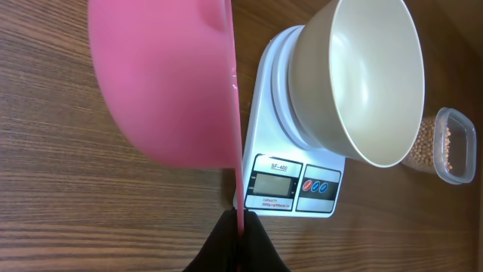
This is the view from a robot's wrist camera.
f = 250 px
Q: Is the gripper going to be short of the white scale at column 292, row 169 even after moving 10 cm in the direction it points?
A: yes
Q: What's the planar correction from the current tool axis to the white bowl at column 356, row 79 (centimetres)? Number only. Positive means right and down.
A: 13.9, -0.5
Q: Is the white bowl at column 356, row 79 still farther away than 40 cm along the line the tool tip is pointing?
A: no
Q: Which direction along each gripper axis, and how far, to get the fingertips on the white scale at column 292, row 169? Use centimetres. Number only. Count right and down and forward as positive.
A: 5.5, 7.7, 15.3
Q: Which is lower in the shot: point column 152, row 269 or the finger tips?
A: point column 152, row 269
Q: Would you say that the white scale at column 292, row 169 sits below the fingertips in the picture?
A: no
